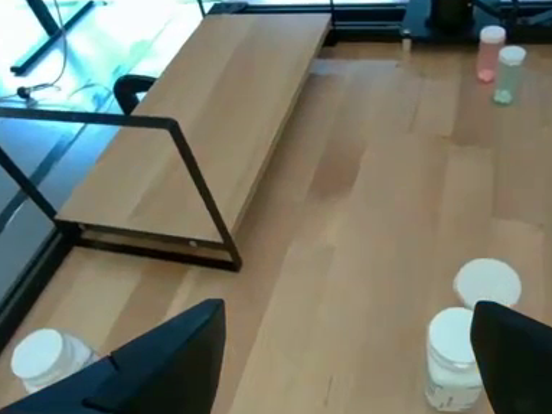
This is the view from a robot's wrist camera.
So is the white bottle seen at column 454, row 378 left of the fingers, or right of them?
A: right B: left
Answer: A
wrist view, how much up or down to line the jaws with the white bottle seen at column 454, row 378?
A: 5.0in up B: 5.0in down
Answer: B
What forward advance puts the fingertips level with the white bottle seen at column 454, row 378?
A: 3.4in B: 6.2in
Answer: B
